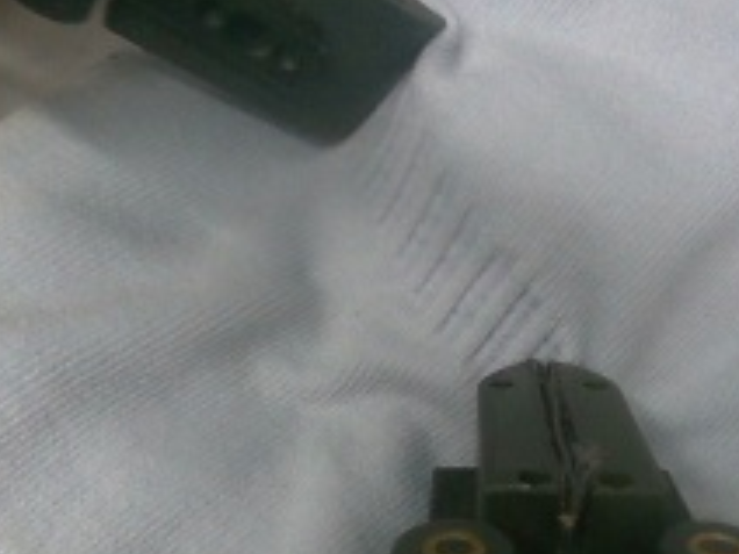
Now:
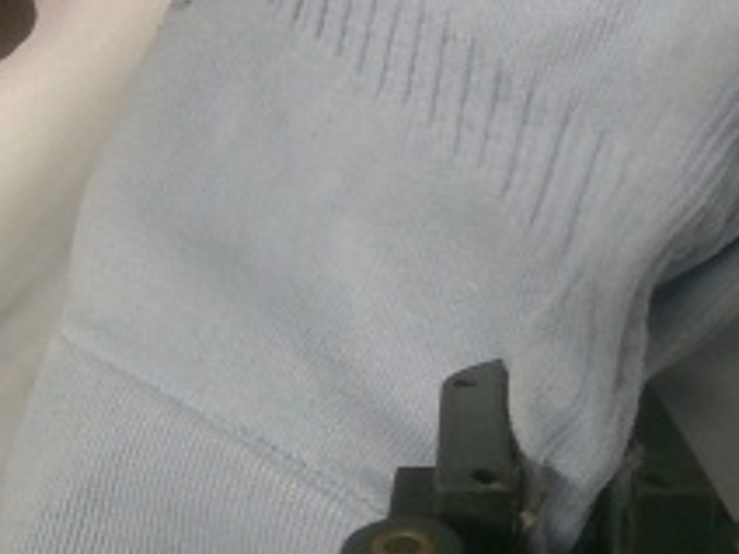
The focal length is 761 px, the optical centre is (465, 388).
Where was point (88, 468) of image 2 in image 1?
out of view
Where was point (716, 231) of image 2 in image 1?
moved
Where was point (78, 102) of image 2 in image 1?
out of view
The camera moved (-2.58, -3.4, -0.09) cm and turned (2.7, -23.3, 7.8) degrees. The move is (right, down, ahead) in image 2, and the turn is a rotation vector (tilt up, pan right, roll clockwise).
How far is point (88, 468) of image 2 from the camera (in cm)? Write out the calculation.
Match in image 1: out of view, so can't triangulate
Depth by eye: about 12.3 cm
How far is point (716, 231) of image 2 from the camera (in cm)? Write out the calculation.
Match in image 1: it moved, so can't triangulate
Depth by eye: about 8.5 cm
